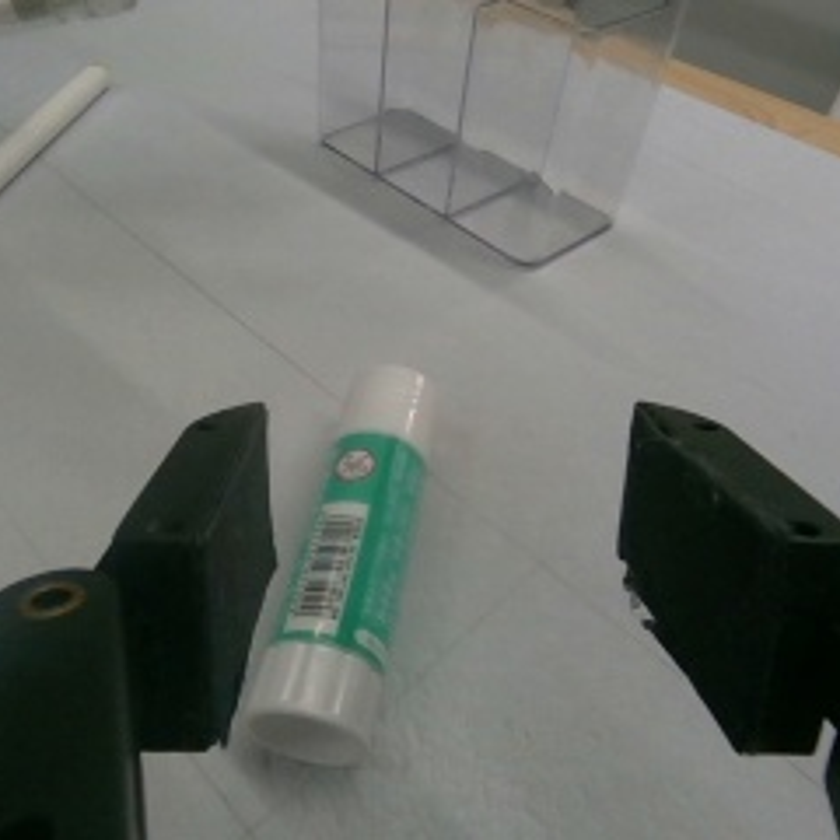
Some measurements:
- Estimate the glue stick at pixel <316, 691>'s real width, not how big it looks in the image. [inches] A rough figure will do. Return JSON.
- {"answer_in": 1}
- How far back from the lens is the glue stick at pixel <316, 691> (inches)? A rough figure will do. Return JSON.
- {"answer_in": 6}
